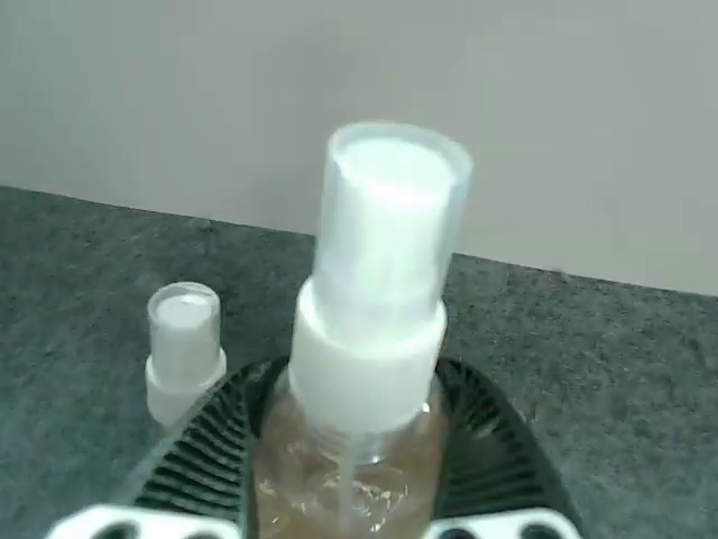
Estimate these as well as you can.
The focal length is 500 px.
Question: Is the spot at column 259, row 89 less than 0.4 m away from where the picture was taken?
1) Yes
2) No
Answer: 1

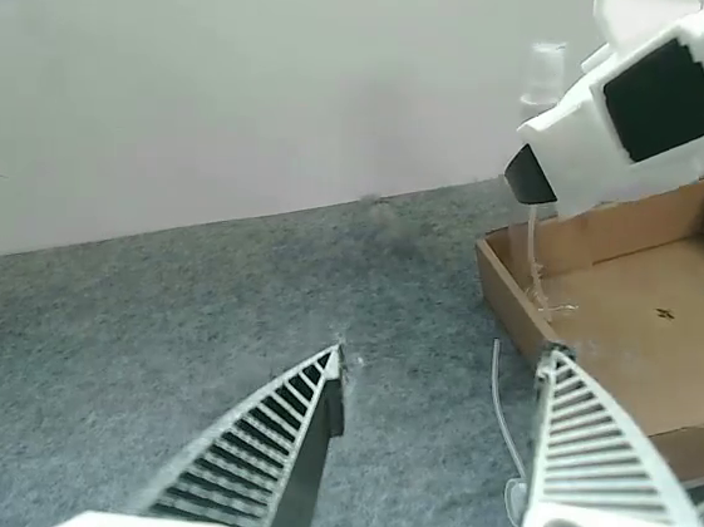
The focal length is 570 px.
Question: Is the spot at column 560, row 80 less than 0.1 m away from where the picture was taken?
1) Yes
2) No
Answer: 2

